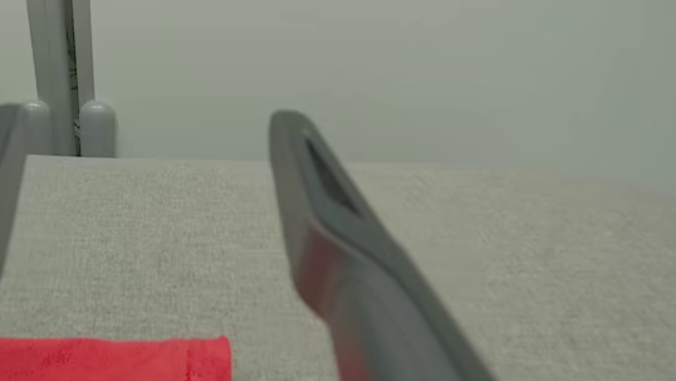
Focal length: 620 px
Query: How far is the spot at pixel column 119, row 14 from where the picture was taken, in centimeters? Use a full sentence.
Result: Seen from the camera, the spot at pixel column 119, row 14 lies at a depth of 56.5 centimeters.
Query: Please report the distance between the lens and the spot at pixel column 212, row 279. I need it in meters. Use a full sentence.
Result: The spot at pixel column 212, row 279 has a depth from the camera of 0.293 meters.
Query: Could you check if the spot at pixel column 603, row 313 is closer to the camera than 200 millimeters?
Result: no
